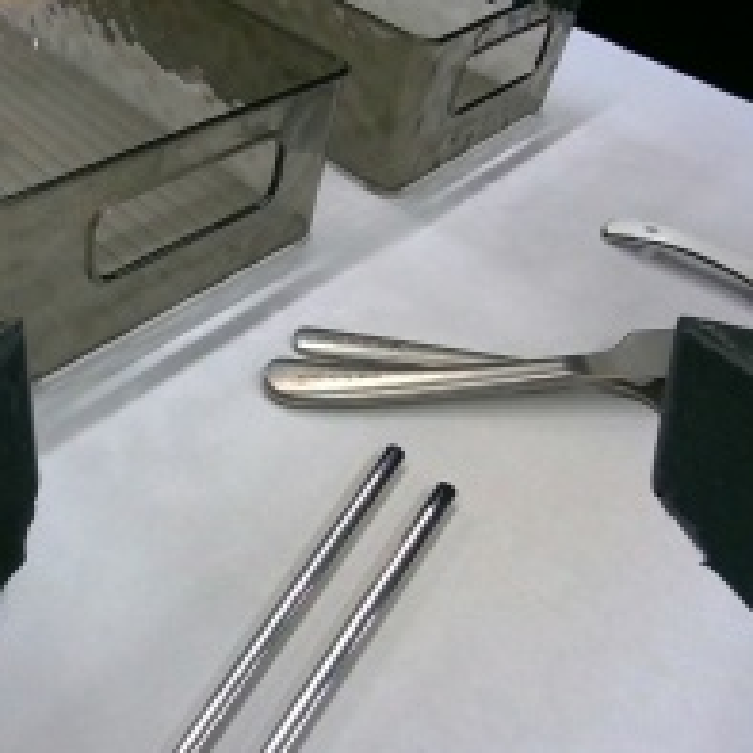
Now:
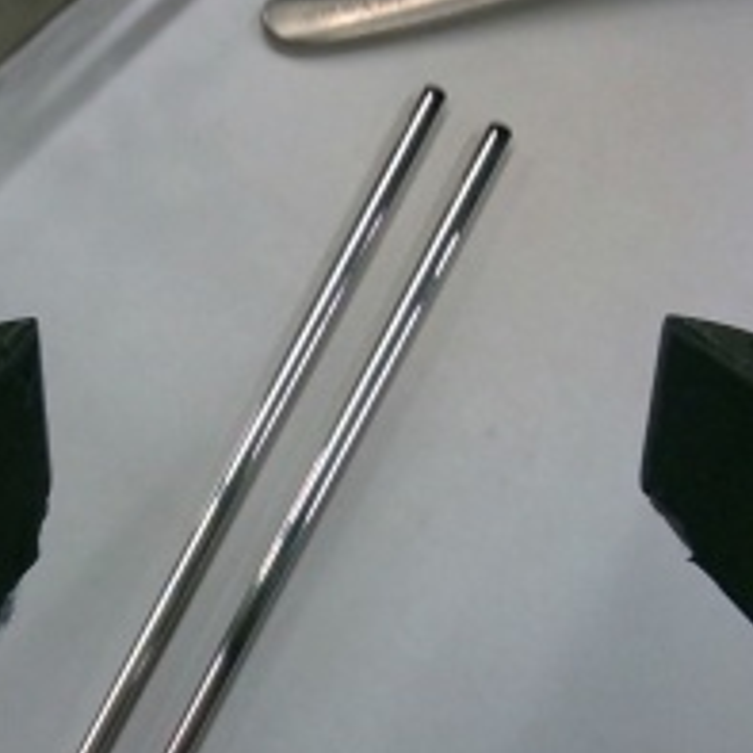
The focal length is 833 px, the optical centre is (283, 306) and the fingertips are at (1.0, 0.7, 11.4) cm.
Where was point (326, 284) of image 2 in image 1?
[286, 598]
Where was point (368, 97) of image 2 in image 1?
[341, 447]
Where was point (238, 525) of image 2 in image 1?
out of view
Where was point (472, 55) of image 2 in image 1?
[428, 428]
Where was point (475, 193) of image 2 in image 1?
[422, 537]
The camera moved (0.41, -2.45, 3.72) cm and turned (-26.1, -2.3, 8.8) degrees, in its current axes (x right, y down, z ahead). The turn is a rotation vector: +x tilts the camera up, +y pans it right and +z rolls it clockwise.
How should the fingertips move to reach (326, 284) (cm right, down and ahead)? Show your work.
Match in image 1: (286, 598)
Lens distortion: small
Corrected for the turn = (286, 598) rotated by (26.1, 2.3, -8.8) degrees = (333, 202)
Disparity in y = 202 - 284 = -82 px
Pixels from centre = 202 - 306 = -104 px
Depth = (focal length * move down - pixels from centre * move ahead) / disparity = (833 * (-2.45) - (-104) * 3.72) / (-82) = (-2040.85 - (-386.88)) / (-82) = -1653.97 / (-82) = 20.2 cm
Right of the camera = (x - centre x) * depth / focal length = (326 - 283) * 20.2 / 833 = 1.0 cm
Down from the camera = (y - centre y) * depth / focal length = (284 - 306) * 20.2 / 833 = -0.5 cm
From the fingertips = (right, down, depth) - fingertips = (1.0, -0.5, 20.2) - (1.0, 0.7, 11.4) = (0.0, -1.2, 8.8) cm
Between the fingers? no
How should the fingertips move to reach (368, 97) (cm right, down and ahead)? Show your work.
Match in image 1: (341, 447)
Lens distortion: small
Corrected for the turn = (341, 447) rotated by (26.1, 2.3, -8.8) degrees = (369, 47)
Disparity in y = 47 - 97 = -50 px
Pixels from centre = 47 - 306 = -259 px
Depth = (focal length * move down - pixels from centre * move ahead) / disparity = (833 * (-2.45) - (-259) * 3.72) / (-50) = (-2040.85 - (-963.48)) / (-50) = -1077.37 / (-50) = 21.5 cm
Right of the camera = (x - centre x) * depth / focal length = (368 - 283) * 21.5 / 833 = 2.2 cm
Down from the camera = (y - centre y) * depth / focal length = (97 - 306) * 21.5 / 833 = -5.4 cm
From the fingertips = (right, down, depth) - fingertips = (2.2, -5.4, 21.5) - (1.0, 0.7, 11.4) = (1.2, -6.1, 10.1) cm
Between the fingers? no
